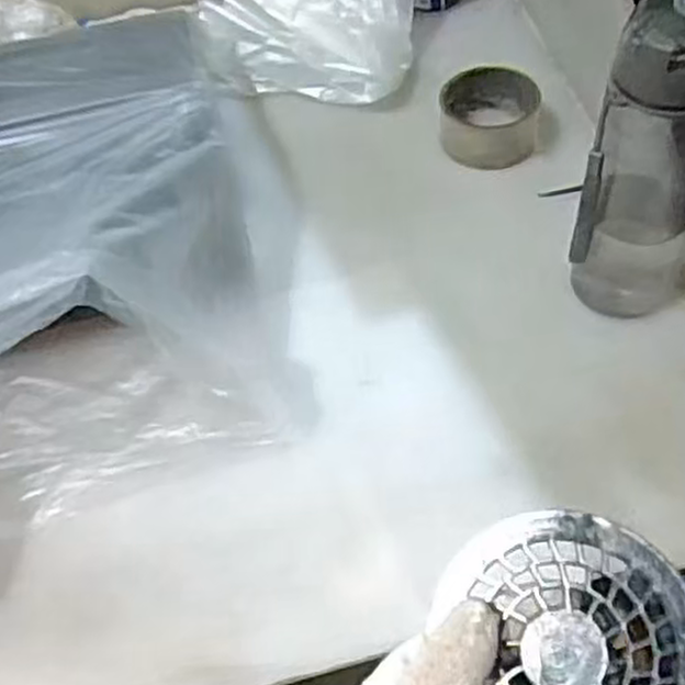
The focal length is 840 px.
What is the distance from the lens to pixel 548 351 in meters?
0.608

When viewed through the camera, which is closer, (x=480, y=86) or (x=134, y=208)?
(x=134, y=208)

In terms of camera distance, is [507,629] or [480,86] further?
[480,86]

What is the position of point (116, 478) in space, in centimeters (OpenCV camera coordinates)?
(-15.4, 9.3, 58.6)

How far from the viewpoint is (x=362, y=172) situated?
75.7cm

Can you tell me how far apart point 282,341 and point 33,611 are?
0.247 m

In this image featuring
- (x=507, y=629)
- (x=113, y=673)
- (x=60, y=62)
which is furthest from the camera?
(x=60, y=62)

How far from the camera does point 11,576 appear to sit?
55.5 centimetres

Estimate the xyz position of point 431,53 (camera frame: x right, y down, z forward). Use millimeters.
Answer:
(92, -298, 859)

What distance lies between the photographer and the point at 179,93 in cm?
66.4

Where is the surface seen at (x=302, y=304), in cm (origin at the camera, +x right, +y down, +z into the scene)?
(-3.2, -3.0, 66.8)

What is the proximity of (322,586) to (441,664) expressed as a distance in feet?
0.776

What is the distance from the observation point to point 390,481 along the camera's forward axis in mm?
561

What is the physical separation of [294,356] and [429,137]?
267 mm

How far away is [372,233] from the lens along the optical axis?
0.712 meters

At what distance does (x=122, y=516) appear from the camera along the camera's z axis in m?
0.573

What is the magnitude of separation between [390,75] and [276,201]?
0.165 meters

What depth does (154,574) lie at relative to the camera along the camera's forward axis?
1.814 feet

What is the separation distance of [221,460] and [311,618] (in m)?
0.128

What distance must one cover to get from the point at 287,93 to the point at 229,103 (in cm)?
5.6

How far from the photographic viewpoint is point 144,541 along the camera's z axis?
564 millimetres

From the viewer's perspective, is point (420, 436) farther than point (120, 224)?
Yes

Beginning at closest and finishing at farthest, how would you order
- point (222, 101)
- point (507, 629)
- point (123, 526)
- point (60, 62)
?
1. point (507, 629)
2. point (123, 526)
3. point (60, 62)
4. point (222, 101)
